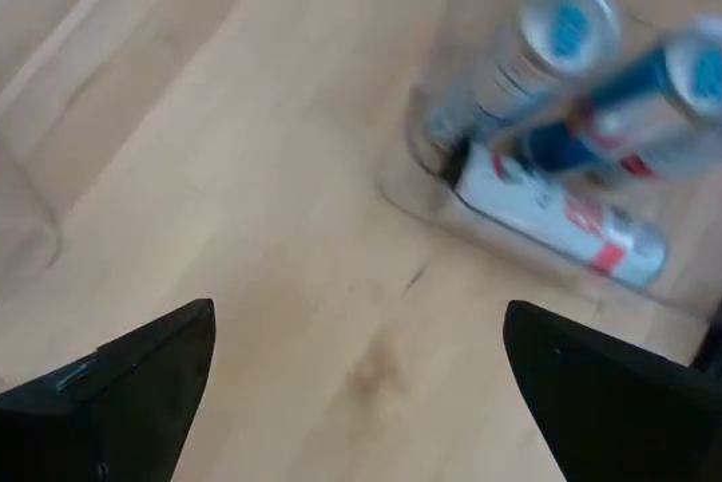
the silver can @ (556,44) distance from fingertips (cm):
20.0
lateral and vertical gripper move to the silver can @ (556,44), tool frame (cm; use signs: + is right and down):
11.6, -7.7
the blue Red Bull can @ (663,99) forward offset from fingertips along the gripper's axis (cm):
15.6
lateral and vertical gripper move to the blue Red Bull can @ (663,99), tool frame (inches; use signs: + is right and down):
7.4, -2.0
